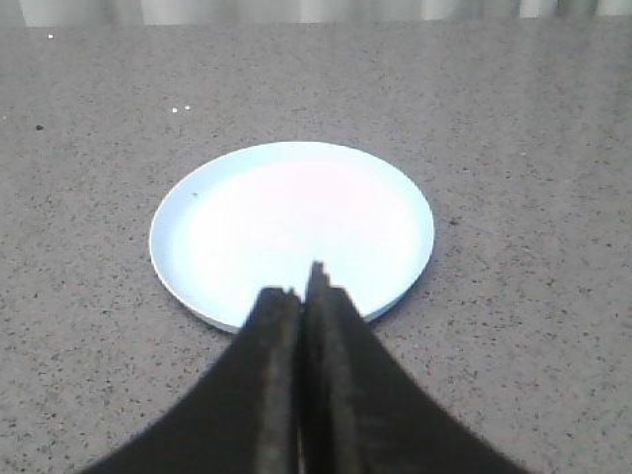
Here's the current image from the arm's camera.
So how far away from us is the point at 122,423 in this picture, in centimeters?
About 34.9 cm.
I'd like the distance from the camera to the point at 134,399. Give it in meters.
About 0.360 m.
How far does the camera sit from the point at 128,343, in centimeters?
About 38.7 cm.
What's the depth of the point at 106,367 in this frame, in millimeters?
About 375 mm.
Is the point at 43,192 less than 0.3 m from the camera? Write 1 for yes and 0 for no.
0
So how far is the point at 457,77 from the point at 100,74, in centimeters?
About 34.0 cm.
